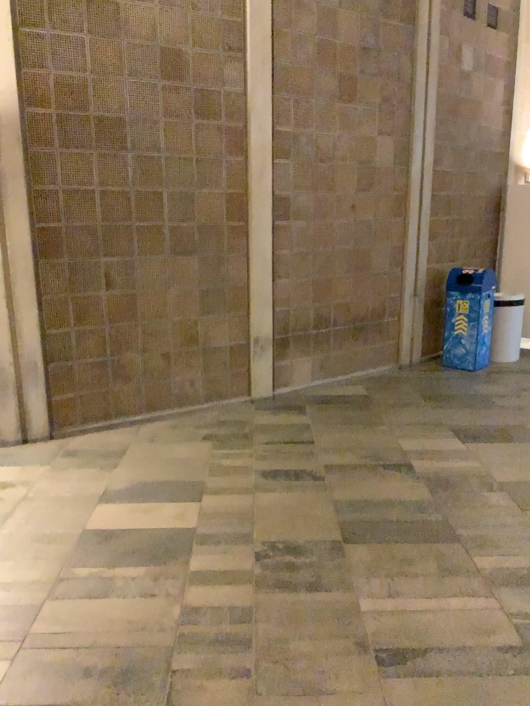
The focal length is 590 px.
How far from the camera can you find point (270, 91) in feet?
15.9

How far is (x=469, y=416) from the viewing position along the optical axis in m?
4.73

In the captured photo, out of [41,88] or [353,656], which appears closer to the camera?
[353,656]

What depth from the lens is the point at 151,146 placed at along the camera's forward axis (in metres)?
4.41

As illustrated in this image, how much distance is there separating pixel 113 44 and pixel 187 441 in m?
2.86

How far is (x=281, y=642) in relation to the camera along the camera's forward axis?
2.31m

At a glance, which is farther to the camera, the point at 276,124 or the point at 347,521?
the point at 276,124

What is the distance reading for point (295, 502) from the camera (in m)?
3.43

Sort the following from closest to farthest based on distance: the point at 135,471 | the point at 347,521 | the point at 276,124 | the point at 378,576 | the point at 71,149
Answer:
the point at 378,576
the point at 347,521
the point at 135,471
the point at 71,149
the point at 276,124

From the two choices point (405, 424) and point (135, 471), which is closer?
point (135, 471)

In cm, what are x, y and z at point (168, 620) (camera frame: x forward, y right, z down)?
(243, -39, 114)

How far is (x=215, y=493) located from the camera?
3539 mm

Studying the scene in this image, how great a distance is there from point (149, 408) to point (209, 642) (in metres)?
2.70

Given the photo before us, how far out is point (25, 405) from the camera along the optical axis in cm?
430

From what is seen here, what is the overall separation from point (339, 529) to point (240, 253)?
260cm

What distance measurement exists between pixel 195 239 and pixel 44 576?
2.80 m

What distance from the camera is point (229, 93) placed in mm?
4629

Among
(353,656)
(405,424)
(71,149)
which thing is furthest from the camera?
(405,424)

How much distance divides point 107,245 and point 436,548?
305cm

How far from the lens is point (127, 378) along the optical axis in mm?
4672

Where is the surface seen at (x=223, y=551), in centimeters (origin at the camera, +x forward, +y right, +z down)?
(293, -20, 102)

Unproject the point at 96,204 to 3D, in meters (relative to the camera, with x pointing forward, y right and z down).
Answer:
(4.29, -1.22, -1.03)

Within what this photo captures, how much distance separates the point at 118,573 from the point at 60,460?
148 cm
